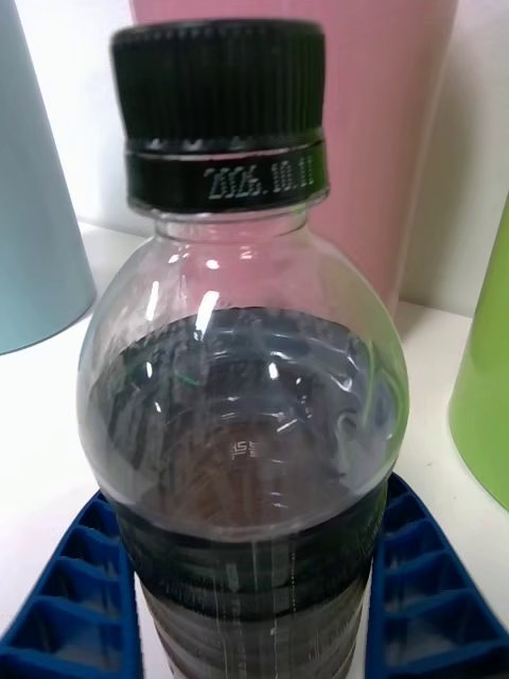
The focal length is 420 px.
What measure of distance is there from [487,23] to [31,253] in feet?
1.050

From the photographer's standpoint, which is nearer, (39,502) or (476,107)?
(39,502)

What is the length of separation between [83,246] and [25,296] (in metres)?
0.077

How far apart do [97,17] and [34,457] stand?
1.271 ft

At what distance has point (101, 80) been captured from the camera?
41.0cm

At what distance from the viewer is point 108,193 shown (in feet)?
1.619

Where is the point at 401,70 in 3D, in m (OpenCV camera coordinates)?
(0.062, -0.111, 0.168)

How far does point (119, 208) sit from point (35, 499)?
379mm

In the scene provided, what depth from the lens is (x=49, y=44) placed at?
419 mm

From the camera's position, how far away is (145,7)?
17.0 cm

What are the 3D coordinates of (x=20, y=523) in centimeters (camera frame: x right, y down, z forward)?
(-11.0, 8.7, 19.8)

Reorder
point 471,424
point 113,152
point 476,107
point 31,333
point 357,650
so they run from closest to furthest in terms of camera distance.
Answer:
point 357,650 < point 471,424 < point 476,107 < point 31,333 < point 113,152

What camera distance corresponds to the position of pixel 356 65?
0.525ft

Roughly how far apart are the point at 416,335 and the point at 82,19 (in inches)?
16.24

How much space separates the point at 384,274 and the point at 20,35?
27.5 centimetres

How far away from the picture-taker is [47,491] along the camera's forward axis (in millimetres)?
212

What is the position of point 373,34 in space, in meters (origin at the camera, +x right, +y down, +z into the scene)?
(0.047, -0.116, 0.155)

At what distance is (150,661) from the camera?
0.149 m

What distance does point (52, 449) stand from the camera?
0.771 ft

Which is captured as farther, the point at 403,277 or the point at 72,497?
the point at 403,277

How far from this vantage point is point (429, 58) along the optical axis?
176 mm

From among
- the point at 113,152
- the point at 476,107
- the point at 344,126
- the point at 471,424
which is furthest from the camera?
the point at 113,152

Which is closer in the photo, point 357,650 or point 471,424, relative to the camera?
point 357,650
